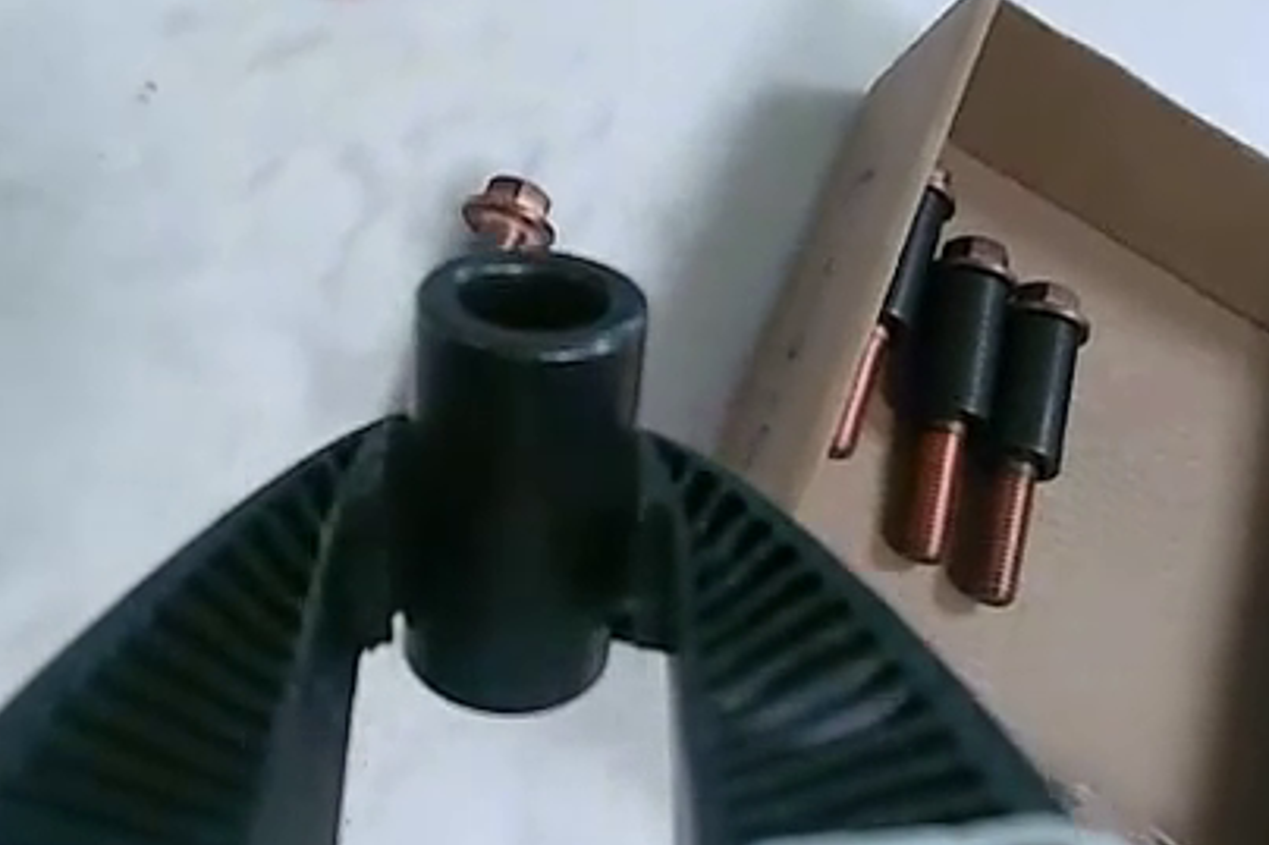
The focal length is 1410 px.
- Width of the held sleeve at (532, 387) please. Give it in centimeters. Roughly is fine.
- Looks like 2 centimeters.
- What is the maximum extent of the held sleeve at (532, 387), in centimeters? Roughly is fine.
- Somewhere around 4 centimeters.
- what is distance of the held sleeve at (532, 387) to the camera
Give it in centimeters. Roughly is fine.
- Close to 12 centimeters.
